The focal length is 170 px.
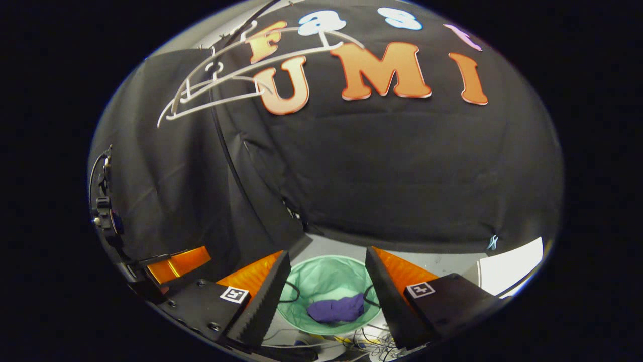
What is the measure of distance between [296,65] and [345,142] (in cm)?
49.7

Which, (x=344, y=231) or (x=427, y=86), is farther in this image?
(x=344, y=231)

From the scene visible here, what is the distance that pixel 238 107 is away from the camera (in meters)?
0.756

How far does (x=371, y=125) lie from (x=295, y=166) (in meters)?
0.495

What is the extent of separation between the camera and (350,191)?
86.0cm

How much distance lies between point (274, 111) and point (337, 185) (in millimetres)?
568

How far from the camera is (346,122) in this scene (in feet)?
2.135

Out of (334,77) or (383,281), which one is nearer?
(383,281)

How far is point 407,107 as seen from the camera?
0.506 metres

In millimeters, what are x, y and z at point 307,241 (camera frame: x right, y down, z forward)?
(-119, 495, 1169)

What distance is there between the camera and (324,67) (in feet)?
1.705

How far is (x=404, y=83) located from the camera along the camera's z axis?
449 mm

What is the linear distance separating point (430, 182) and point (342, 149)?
0.463 metres

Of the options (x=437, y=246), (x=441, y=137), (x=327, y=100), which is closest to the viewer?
(x=441, y=137)

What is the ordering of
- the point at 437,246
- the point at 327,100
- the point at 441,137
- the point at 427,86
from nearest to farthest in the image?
the point at 427,86, the point at 441,137, the point at 327,100, the point at 437,246

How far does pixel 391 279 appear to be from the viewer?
8.5 cm

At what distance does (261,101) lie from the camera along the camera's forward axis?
0.743 metres

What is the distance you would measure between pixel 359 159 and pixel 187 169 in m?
0.909

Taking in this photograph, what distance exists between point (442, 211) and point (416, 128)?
0.523 metres

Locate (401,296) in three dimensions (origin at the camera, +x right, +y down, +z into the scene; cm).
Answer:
(4.6, 7.3, 6.3)

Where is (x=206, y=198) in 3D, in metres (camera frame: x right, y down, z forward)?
(-0.663, 0.090, 0.746)

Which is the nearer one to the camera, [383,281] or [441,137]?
[383,281]

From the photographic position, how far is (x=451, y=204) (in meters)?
0.644
